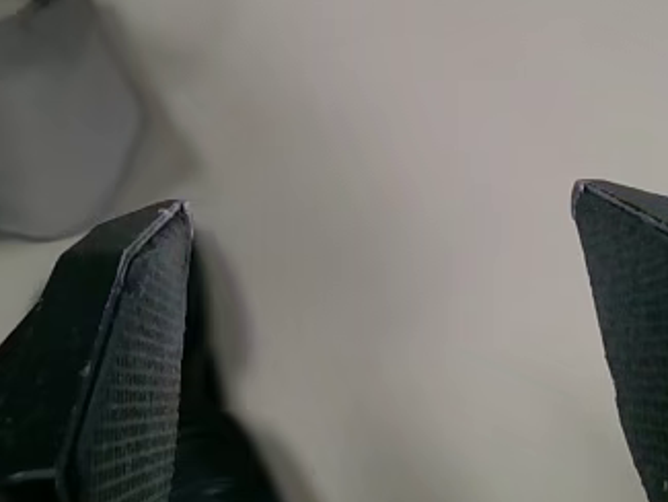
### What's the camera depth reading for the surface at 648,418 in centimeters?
Approximately 8.5 cm.

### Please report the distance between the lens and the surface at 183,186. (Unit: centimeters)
Approximately 28.9 cm.

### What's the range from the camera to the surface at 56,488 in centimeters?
Approximately 5.9 cm.

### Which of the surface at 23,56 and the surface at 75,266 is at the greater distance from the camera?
The surface at 23,56.

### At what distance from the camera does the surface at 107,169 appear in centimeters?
Approximately 29.0 cm.

